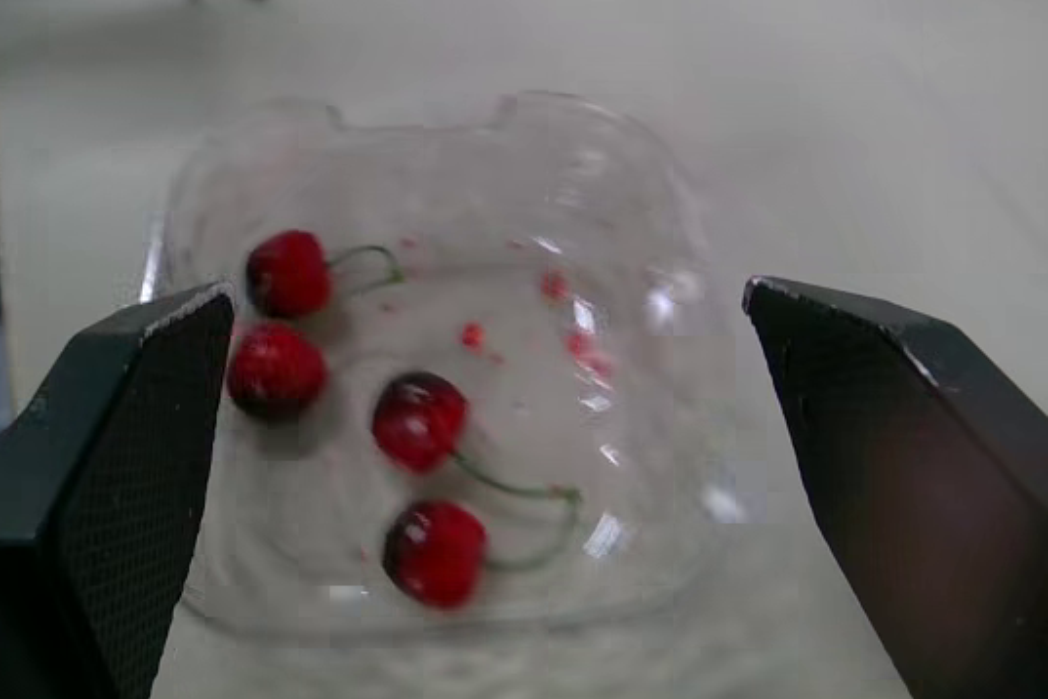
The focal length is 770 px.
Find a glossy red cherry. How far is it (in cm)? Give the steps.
Pixel: (434, 543)
Edges: (413, 598), (459, 506)
Apparent size = √((459 − 413)² + (598 − 506)²) = 103 px
True size ≈ 3.1 cm
Distance from the camera = focal length × true size / apparent size = 770 × 3.1 / 103 = 23.2 cm
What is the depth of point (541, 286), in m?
0.29
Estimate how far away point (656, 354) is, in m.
0.27
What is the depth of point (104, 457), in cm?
6.2
